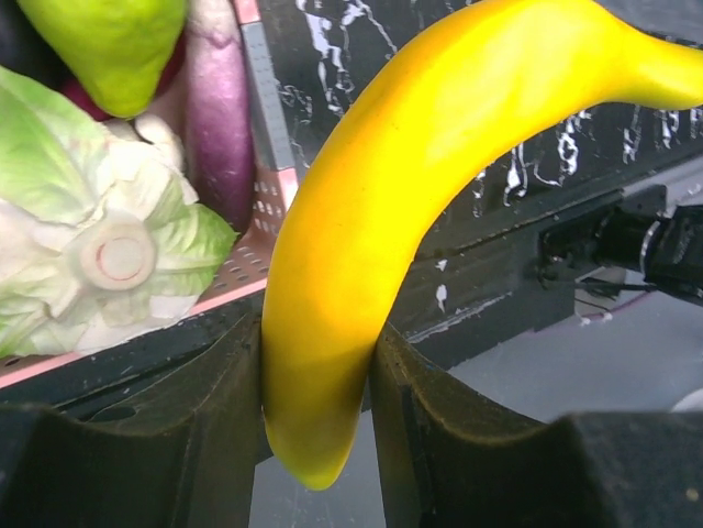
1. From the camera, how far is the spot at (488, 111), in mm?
102 millimetres or so.
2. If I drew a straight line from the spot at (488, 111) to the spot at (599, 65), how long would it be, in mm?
Estimated: 27 millimetres.
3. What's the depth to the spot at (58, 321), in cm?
20.1 centimetres, roughly.
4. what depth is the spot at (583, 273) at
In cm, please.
About 55.2 centimetres.
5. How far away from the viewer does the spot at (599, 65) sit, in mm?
105 millimetres.
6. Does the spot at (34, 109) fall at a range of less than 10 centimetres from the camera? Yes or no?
No
